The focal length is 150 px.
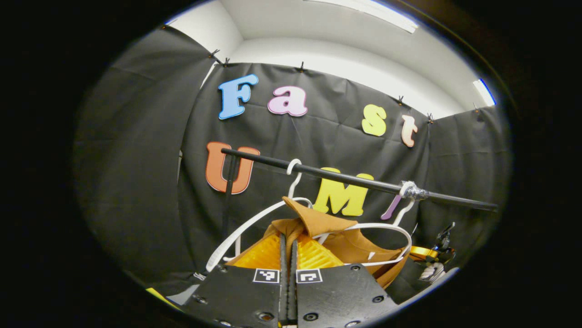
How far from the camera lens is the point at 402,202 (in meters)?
0.712

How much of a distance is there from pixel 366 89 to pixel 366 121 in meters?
0.278

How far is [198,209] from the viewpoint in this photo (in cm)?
70.3

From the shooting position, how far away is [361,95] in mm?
716

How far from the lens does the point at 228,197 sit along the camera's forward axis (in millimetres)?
372

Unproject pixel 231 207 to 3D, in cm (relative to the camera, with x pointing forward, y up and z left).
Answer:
(69.1, -24.0, 31.0)

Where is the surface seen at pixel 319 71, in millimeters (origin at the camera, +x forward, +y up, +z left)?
(721, 676, -182)

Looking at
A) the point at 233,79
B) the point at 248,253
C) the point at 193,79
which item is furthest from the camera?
the point at 233,79

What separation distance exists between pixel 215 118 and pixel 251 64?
0.483m

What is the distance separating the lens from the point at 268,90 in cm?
71.0

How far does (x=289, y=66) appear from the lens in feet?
2.342

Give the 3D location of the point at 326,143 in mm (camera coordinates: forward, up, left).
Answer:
(717, 135, -182)

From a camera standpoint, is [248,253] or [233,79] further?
[233,79]

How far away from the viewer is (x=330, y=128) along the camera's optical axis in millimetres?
720

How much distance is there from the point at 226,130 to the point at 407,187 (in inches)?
31.29

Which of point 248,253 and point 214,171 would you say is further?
point 214,171

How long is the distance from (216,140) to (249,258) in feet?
2.509

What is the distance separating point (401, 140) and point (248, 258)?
100.4 cm

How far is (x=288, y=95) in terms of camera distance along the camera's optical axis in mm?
718

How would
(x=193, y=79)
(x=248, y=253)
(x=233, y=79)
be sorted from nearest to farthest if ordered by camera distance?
(x=248, y=253), (x=193, y=79), (x=233, y=79)

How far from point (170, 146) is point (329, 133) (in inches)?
33.72

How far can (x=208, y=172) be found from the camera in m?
0.699

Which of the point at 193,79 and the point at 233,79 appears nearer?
the point at 193,79
